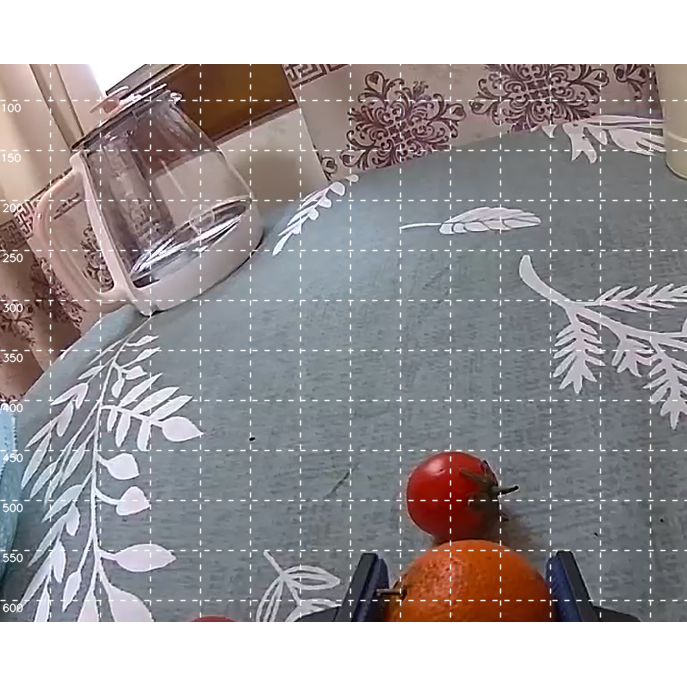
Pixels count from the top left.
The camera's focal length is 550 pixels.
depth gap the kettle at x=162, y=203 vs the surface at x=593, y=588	381 mm.
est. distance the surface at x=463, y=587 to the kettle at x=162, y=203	495 mm.
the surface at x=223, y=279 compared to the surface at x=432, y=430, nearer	The surface at x=432, y=430.
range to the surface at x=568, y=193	336 mm.
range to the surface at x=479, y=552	94 mm.
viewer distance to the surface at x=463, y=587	87 mm.
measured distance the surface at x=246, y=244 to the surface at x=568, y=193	296 mm.
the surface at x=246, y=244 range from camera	514 mm.
